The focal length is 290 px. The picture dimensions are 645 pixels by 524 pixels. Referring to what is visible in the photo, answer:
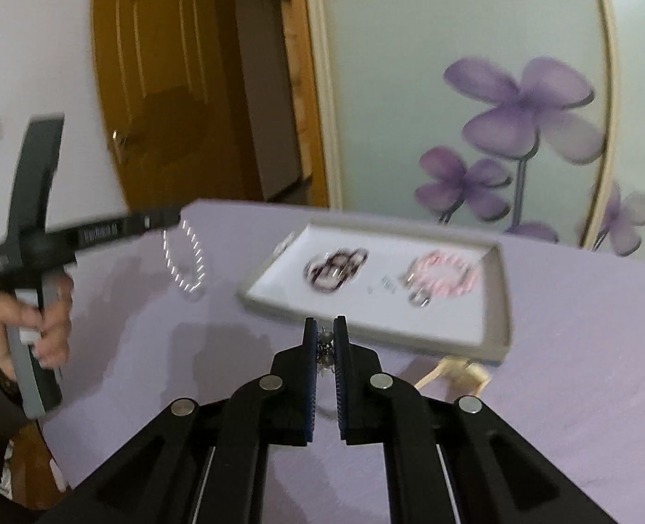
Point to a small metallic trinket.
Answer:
(325,348)

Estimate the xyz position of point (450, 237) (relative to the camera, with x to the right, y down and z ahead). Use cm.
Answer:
(18.1, -3.4, 37.5)

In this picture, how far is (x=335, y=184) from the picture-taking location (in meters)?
0.852

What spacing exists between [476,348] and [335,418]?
0.458ft

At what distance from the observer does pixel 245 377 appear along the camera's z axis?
0.850ft

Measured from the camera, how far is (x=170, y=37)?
1008 mm

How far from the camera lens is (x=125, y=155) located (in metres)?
1.052

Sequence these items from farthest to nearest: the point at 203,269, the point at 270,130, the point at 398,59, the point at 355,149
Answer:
the point at 270,130 > the point at 355,149 > the point at 398,59 > the point at 203,269

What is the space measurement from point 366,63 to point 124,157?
1144 millimetres

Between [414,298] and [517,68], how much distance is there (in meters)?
0.639

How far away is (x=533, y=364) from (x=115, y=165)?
153.1 centimetres

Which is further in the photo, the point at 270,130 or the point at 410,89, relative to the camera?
the point at 270,130

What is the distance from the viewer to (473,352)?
0.230m

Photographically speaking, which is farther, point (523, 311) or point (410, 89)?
point (410, 89)

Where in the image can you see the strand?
(184,256)

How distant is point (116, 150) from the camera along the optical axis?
100.0cm

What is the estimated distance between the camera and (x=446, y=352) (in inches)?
9.62

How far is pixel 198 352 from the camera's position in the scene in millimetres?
287

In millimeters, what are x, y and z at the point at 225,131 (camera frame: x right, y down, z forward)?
(-617, -821, 1606)
